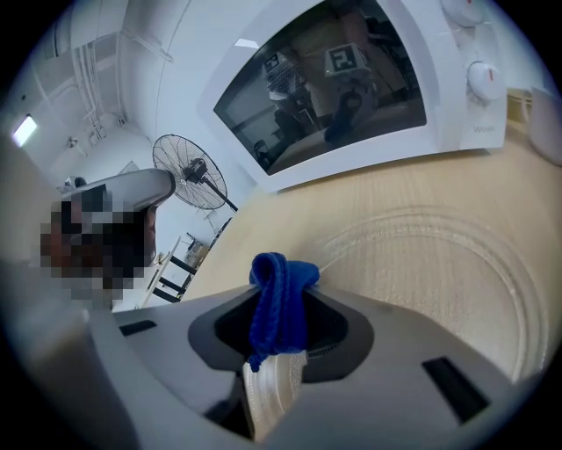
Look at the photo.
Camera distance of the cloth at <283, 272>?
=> 10.0cm
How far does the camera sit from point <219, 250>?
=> 31.8cm
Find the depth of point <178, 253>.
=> 208.5cm
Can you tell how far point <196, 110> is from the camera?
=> 18.3cm
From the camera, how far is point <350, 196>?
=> 17.2cm
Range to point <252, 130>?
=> 19.7cm
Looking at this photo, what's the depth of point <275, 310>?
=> 8.1cm
